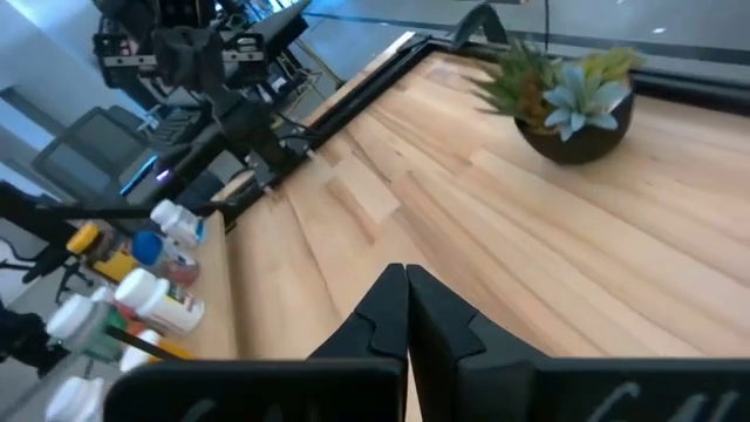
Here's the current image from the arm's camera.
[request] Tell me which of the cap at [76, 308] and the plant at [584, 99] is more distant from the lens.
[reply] The cap.
